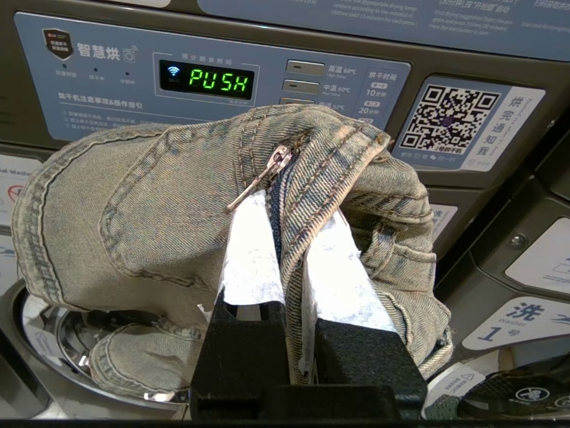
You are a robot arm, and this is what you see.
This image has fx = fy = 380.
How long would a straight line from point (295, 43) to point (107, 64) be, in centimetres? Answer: 13.5 cm.
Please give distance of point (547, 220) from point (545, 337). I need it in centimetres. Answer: 23.8 cm.
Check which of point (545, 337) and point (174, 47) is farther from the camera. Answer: Point (545, 337).
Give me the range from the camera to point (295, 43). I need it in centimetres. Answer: 26.3 cm.
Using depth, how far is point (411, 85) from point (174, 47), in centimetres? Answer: 17.7 cm.
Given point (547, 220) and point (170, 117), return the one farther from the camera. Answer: Point (547, 220).
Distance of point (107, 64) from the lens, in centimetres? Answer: 26.6 cm.
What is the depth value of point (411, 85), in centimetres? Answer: 29.8 cm.
